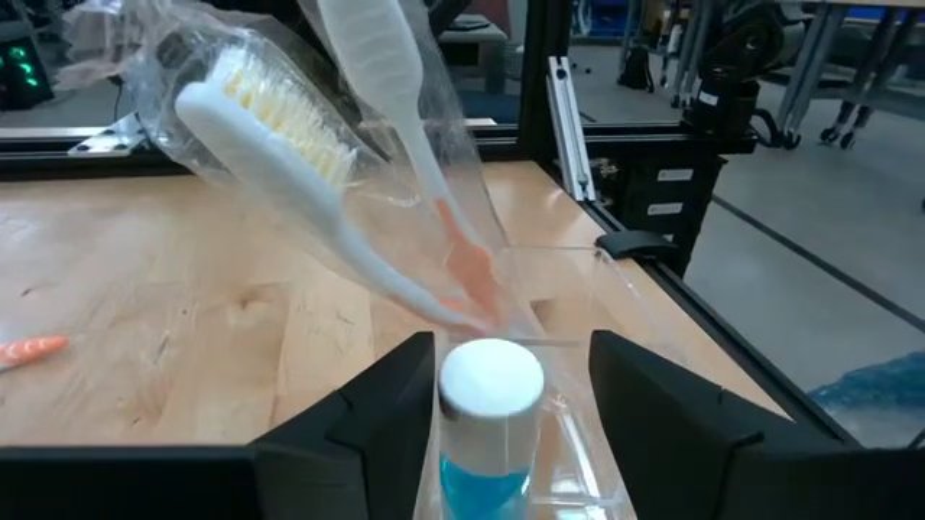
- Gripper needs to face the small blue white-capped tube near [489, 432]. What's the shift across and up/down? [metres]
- left by 0.006 m, then down by 0.006 m
